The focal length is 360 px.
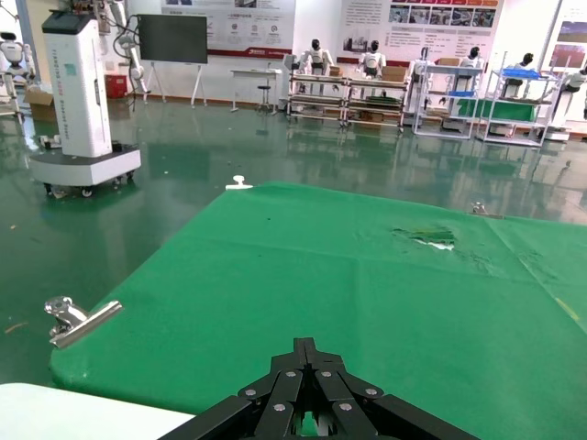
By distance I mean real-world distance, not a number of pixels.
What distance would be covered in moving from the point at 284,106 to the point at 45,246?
4327 mm

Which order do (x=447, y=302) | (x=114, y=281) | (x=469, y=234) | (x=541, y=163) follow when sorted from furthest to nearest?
(x=541, y=163)
(x=114, y=281)
(x=469, y=234)
(x=447, y=302)

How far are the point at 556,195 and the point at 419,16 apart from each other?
3.172m

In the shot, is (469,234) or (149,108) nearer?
(469,234)

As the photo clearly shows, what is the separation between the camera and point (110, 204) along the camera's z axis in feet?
7.807

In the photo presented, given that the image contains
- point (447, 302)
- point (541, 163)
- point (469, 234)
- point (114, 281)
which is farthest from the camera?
point (541, 163)

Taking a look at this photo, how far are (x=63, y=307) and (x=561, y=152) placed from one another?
227.02 inches

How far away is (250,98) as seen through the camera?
5630 millimetres

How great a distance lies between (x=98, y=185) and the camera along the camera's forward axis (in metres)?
2.619

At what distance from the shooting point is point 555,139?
16.713 ft

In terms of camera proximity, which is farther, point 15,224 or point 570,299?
point 15,224

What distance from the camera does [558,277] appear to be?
54.2 cm

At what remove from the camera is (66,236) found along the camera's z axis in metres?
1.975

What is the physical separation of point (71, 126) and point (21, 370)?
169.9 centimetres

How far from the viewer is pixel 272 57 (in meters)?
5.335

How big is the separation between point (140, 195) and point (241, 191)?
2.027 m

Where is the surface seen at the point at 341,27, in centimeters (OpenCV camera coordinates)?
(72.5, -273.4, 513.2)

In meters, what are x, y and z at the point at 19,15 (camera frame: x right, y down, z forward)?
(-3.439, -2.577, 4.520)

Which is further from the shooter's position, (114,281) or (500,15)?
(500,15)

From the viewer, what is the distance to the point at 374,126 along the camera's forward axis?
537.3 cm

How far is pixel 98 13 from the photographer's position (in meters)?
2.180

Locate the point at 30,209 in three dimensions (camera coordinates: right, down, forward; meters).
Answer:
(-1.639, -0.056, 2.241)

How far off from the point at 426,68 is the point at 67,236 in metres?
4.664
